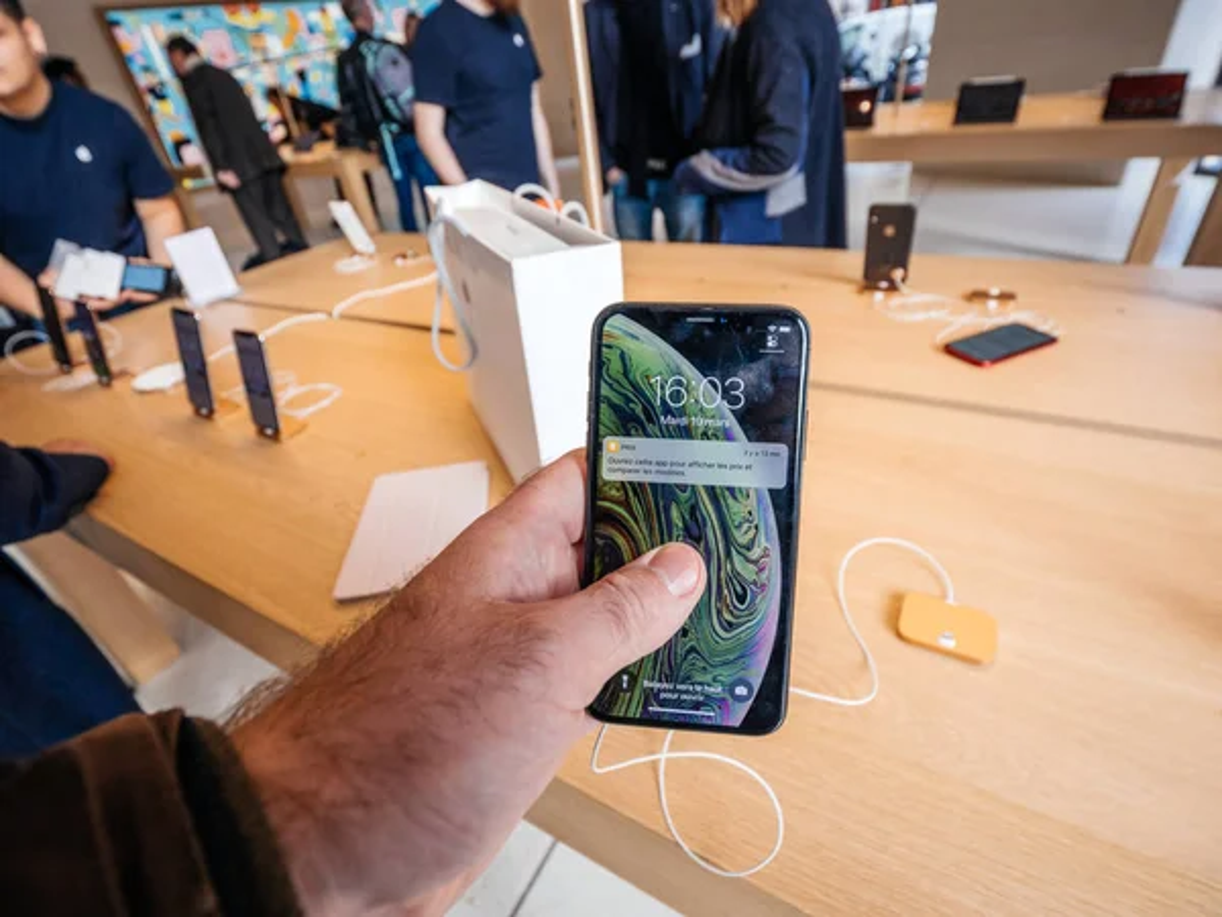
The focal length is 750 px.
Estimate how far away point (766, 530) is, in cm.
40.7
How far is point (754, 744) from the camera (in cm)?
40.0
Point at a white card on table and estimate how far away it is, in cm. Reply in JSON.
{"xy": [410, 524], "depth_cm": 55.9}
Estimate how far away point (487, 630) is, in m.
0.340
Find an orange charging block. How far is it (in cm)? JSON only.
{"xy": [950, 628], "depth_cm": 43.4}
